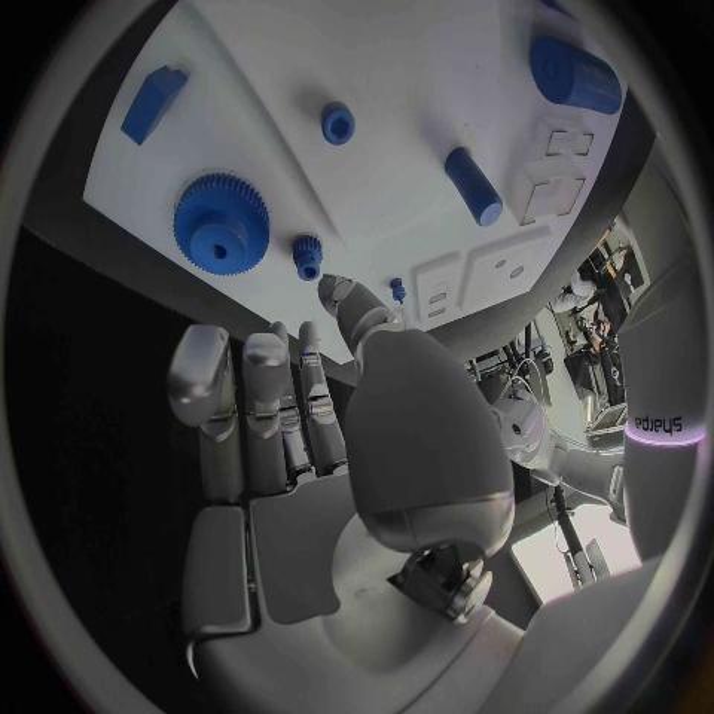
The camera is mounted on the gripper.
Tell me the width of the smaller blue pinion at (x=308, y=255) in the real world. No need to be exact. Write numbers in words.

two centimetres

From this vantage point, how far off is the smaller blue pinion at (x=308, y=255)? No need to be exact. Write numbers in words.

thirteen centimetres

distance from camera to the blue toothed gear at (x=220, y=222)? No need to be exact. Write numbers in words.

eight centimetres

